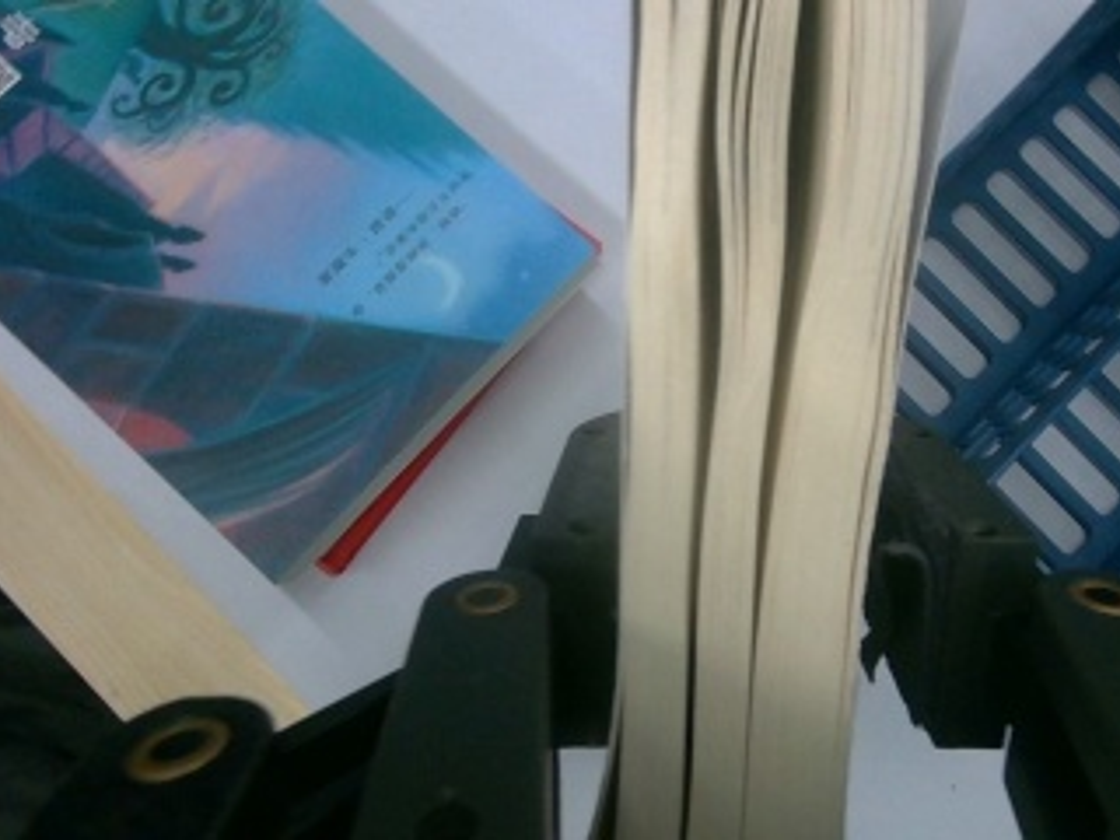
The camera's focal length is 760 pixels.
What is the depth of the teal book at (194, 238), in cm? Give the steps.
Physical size ≈ 16.7 cm
Edge pixels: (69, 383), (365, 43)
Size in pixels = √((365 - 69)² + (383 - 43)²) = 451 px
Depth = focal length · physical size / size in pixels = 760 · 16.7 / 451 = 28.1 cm
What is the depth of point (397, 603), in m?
0.311
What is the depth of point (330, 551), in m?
0.300
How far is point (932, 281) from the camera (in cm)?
33.6
